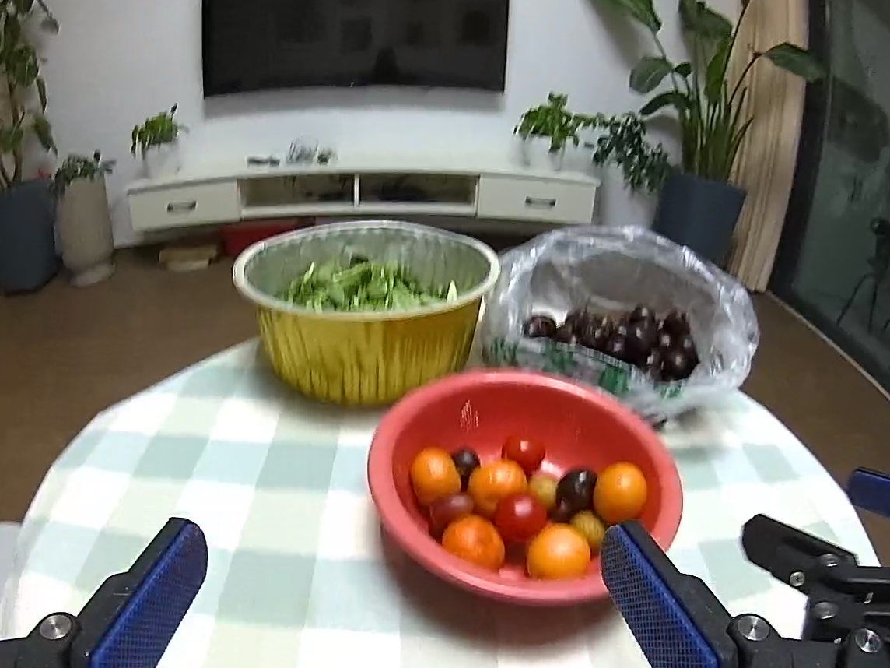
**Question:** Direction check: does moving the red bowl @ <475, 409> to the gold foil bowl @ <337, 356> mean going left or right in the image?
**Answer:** Left

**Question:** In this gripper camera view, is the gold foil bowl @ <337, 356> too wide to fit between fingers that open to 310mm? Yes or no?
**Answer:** No

